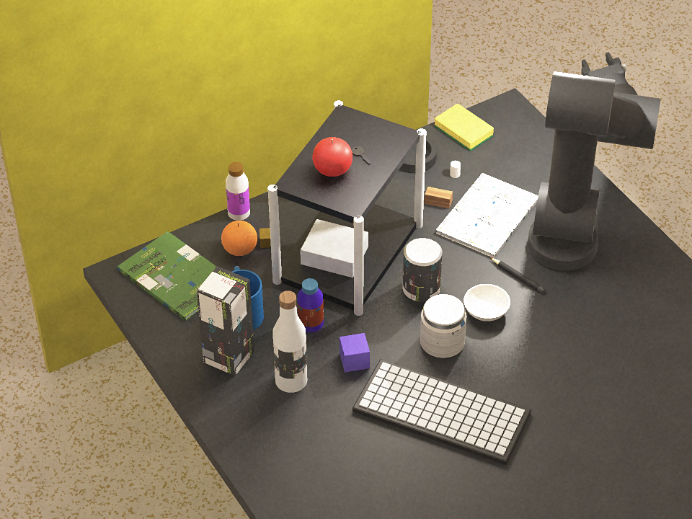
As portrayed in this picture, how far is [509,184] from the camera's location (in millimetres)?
3567

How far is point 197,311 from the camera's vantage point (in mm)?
3344

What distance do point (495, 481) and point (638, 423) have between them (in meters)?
0.30

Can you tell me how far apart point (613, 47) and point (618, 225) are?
1.55 m

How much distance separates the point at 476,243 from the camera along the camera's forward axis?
11.326 feet

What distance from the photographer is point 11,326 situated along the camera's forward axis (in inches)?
166.18

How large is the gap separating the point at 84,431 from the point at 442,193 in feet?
3.52

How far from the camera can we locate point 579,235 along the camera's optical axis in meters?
3.35

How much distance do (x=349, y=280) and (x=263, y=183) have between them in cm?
77.9

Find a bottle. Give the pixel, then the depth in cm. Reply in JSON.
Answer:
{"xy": [311, 305], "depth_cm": 325.1}

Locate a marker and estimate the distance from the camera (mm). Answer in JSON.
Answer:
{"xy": [520, 276], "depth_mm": 3390}

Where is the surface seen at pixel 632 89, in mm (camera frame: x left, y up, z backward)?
(-597, 355, -3594)

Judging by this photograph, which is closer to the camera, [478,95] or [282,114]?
[282,114]

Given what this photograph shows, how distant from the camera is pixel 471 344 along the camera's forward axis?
3.28m

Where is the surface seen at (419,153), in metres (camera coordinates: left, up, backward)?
(-0.143, 0.206, -3.346)

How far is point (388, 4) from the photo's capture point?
3.93 m

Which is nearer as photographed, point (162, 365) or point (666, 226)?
point (162, 365)

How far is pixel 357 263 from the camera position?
322.8cm

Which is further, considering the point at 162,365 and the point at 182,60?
the point at 182,60
